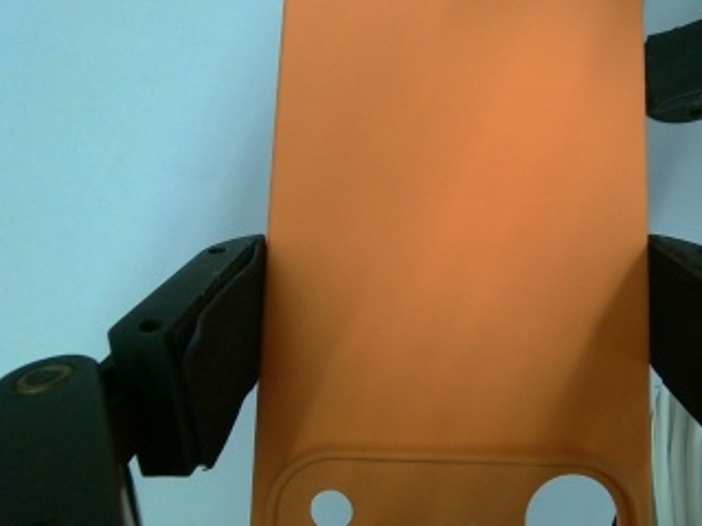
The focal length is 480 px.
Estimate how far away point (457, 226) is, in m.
0.086
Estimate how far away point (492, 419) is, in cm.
8.2
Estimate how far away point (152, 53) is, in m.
0.216
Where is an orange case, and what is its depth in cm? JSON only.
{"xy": [453, 389], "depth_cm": 8.3}
